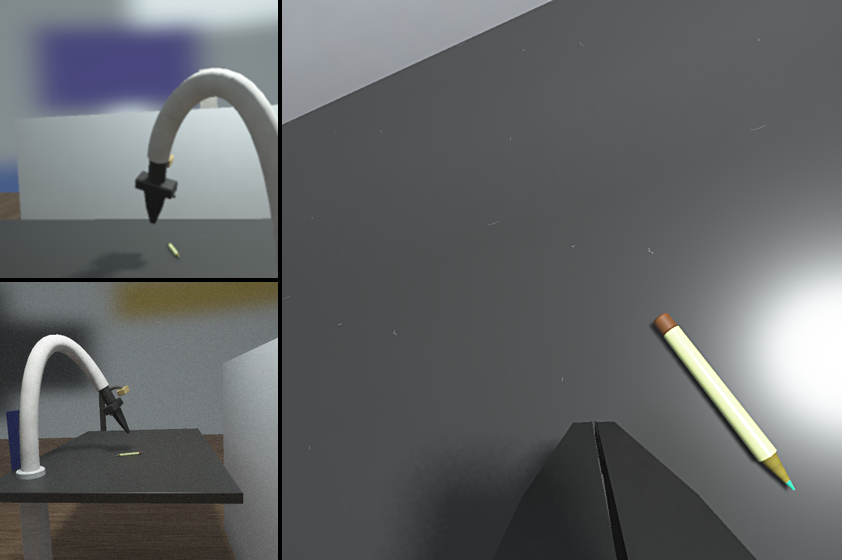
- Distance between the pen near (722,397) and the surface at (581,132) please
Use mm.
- 206mm
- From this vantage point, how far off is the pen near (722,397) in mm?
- 216mm
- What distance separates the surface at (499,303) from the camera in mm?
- 282mm
